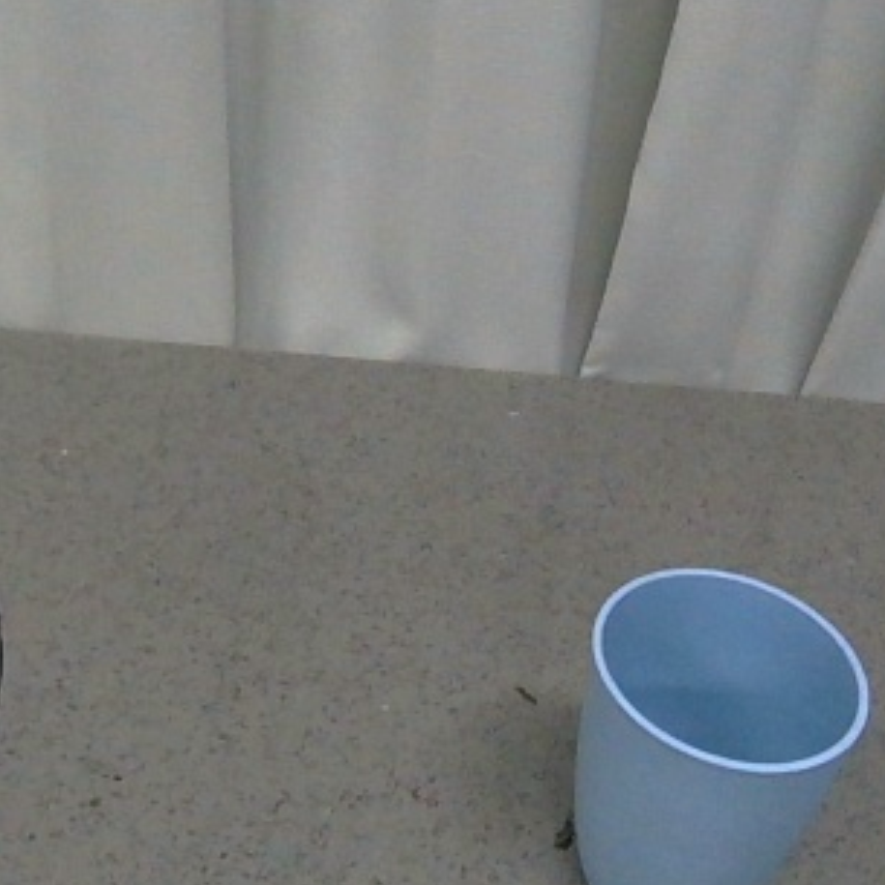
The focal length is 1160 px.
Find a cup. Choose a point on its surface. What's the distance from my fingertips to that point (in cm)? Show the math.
Where the fingertips would meet: at (468, 652), depth ≈ 10.2 cm
Cup: at (726, 709), depth ≈ 38.7 cm
Ahead = object depth - fingertip depth = 38.7 - 10.2 = 28.5 cm
Right of the fingertips ≈ 11.2 cm
Down from the fingertips ≈ 7.9 cm
Straight-line distance = √(ahead² + right² + down²) = √(28.5² + 11.2² + 7.9²) = 31.6 cm
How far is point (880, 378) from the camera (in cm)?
64.6
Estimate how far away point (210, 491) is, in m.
0.55
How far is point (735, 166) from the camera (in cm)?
58.6
